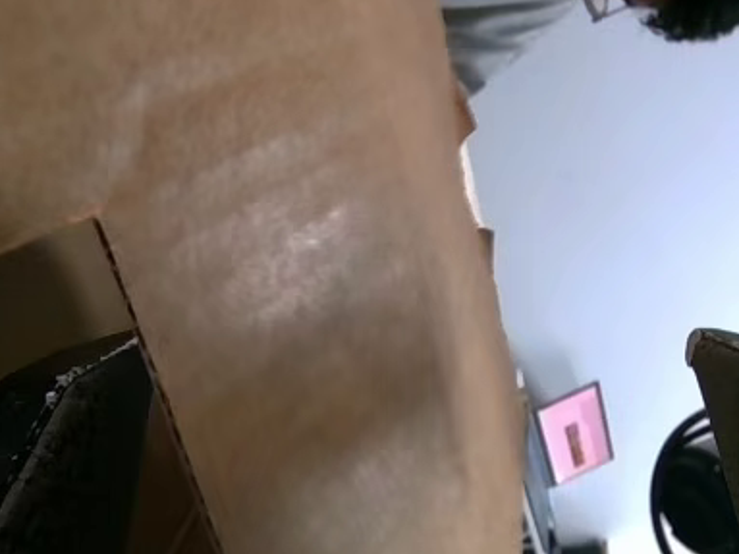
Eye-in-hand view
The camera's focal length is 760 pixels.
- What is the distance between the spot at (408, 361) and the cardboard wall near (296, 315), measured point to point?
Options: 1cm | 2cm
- 2cm
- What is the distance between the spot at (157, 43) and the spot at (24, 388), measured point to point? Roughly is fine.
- 3cm
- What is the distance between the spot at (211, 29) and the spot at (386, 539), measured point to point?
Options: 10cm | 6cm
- 6cm
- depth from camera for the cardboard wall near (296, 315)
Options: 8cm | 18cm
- 8cm
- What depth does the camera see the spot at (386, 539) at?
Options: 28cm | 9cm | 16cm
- 9cm
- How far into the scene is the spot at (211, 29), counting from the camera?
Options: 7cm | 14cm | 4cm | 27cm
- 7cm
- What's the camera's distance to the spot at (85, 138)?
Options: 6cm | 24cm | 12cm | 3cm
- 6cm
